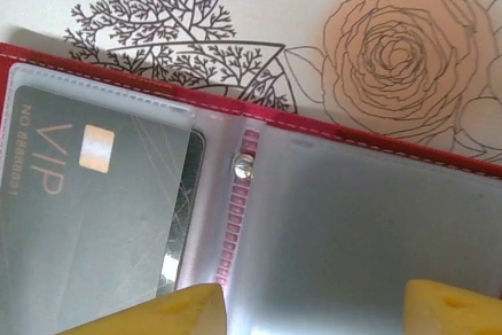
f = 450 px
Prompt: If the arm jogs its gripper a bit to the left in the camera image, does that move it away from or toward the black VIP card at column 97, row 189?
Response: Toward.

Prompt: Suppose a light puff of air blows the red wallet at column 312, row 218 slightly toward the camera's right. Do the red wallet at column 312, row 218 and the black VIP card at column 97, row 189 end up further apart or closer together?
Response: Further apart.

